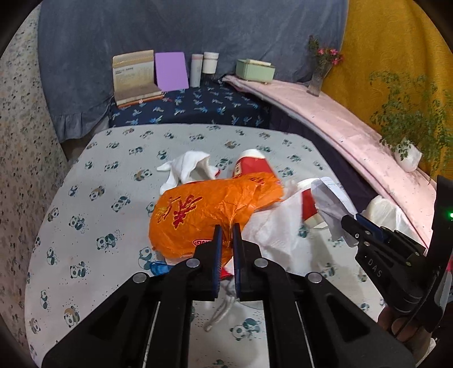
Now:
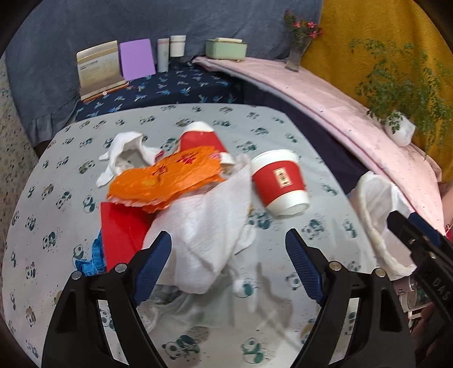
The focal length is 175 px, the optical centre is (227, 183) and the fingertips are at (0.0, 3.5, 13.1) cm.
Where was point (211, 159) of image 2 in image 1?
[277, 185]
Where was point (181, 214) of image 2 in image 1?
[258, 223]
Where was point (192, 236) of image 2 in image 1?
[267, 239]
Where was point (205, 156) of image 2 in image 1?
[271, 182]
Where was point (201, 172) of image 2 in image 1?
[273, 195]
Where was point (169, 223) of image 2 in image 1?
[248, 229]
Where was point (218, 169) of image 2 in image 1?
[282, 193]
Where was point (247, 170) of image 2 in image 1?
[299, 194]
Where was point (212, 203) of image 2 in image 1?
[279, 217]
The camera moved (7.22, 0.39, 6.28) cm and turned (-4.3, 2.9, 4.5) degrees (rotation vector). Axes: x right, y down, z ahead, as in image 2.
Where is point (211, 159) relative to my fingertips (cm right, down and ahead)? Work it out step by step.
Match in image 1: (277, 185)
Lens distortion: small
Without the rotation = (277, 185) rotated by (4.3, -2.9, -4.5) degrees = (267, 168)
Shift in x = 267 − 211 = 56 px
Pixels from centre = 267 − 227 = 40 px
Depth = (focal length × move right − pixels from centre × move ahead) / shift = (175 × 7.22 − 40 × 6.28) / 56 = (1263.5 − 251.2) / 56 = 1012.3 / 56 = 18.1 cm
Right of the camera = (x − centre x) × depth / focal length = (211 − 227) × 18.1 / 175 = -1.7 cm
Down from the camera = (y − centre y) × depth / focal length = (159 − 183) × 18.1 / 175 = -2.5 cm
Offset = (right, down, depth) − fingertips = (-1.7, -2.5, 18.1) − (0.0, 3.5, 13.1) = (-1.7, -6.0, 5.0) cm
Between the fingers? no
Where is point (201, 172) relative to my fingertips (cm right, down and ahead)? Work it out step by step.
Match in image 1: (273, 195)
Lens distortion: small
Without the rotation = (273, 195) rotated by (4.3, -2.9, -4.5) degrees = (264, 179)
Shift in x = 264 − 201 = 63 px
Pixels from centre = 264 − 227 = 37 px
Depth = (focal length × move right − pixels from centre × move ahead) / shift = (175 × 7.22 − 37 × 6.28) / 63 = (1263.5 − 232.36) / 63 = 1031.14 / 63 = 16.4 cm
Right of the camera = (x − centre x) × depth / focal length = (201 − 227) × 16.4 / 175 = -2.4 cm
Down from the camera = (y − centre y) × depth / focal length = (172 − 183) × 16.4 / 175 = -1.0 cm
Offset = (right, down, depth) − fingertips = (-2.4, -1.0, 16.4) − (0.0, 3.5, 13.1) = (-2.4, -4.5, 3.3) cm
Between the fingers? no
